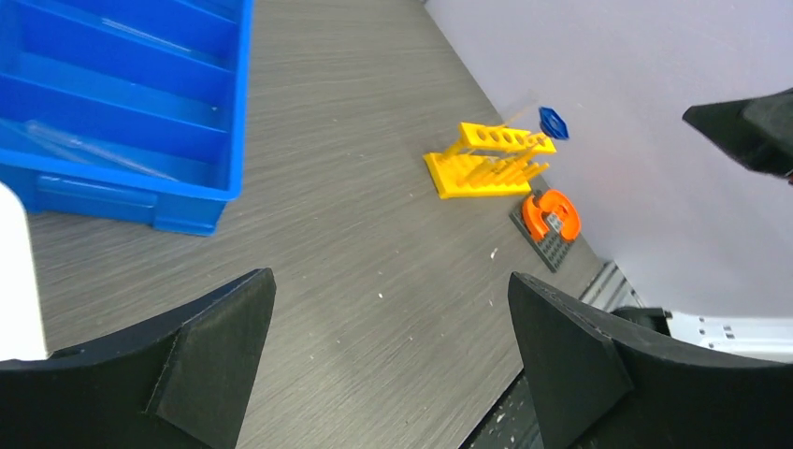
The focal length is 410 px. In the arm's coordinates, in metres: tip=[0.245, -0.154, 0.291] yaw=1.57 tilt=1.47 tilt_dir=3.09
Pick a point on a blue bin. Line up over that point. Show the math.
Blue bin: pixel (124, 69)
Spot straight below the gripper: (225, 399)
Gap right in the picture ≈ -0.175 m
Gap up in the picture ≈ 0.295 m
Picture right, in the arm's axes = (cos(yaw), sin(yaw)) = (cos(1.57), sin(1.57)) = (0.001, 1.000)
Picture up, in the arm's axes = (-sin(yaw), cos(yaw)) = (-1.000, 0.001)
Move = gap right * picture right + gap up * picture up = -0.175 * (0.001, 1.000) + 0.295 * (-1.000, 0.001) = (-0.295, -0.175) m
New position = tip + move = (0.245, -0.154) + (-0.295, -0.175) = (-0.050, -0.329) m
Length of the move = sqrt((-0.295)^2 + (-0.175)^2) = 0.343 m
Lined up already (within 0.02 m)? 0.343 >= 0.02, so no
